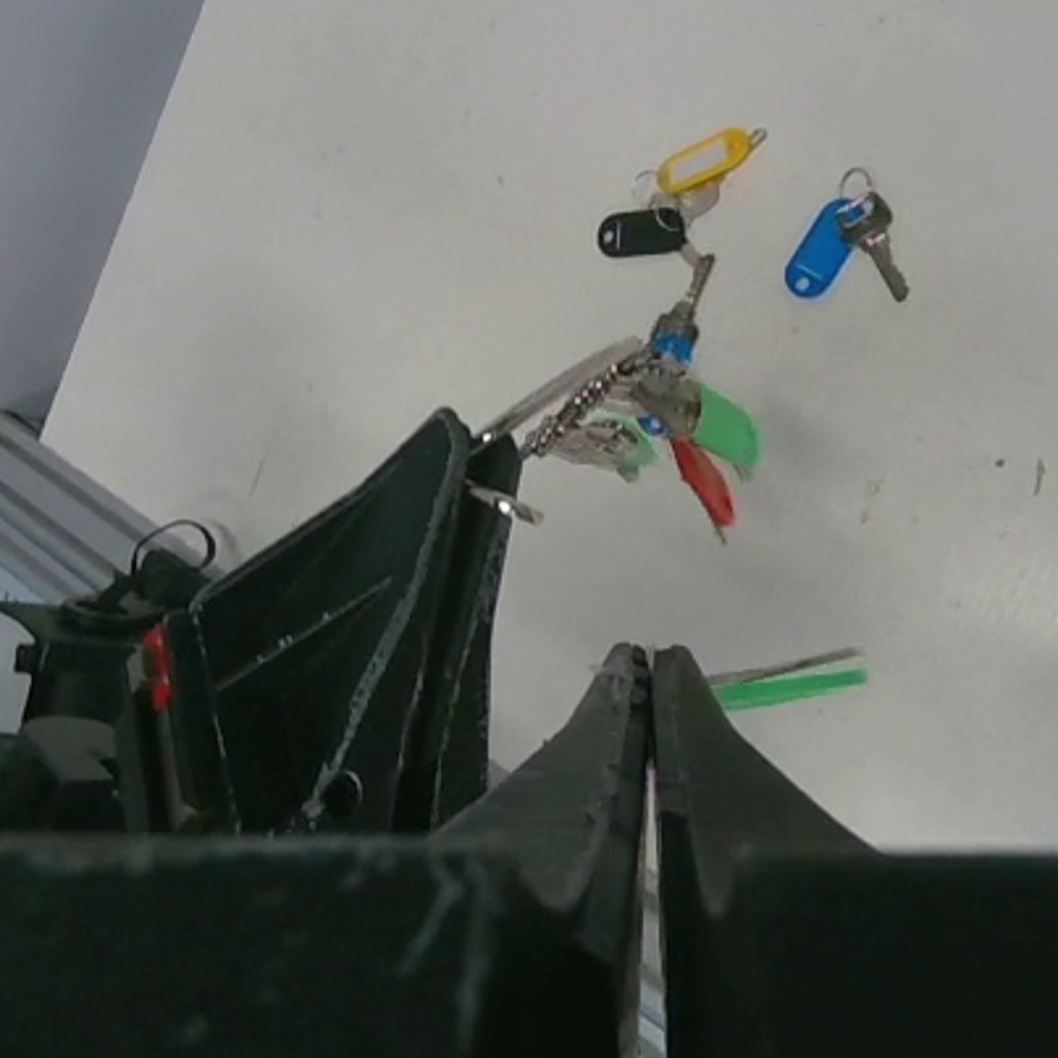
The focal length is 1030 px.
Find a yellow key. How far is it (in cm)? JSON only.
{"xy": [707, 158], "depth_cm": 49.0}
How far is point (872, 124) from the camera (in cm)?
45.9
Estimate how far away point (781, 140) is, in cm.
47.9
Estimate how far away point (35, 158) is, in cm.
68.1
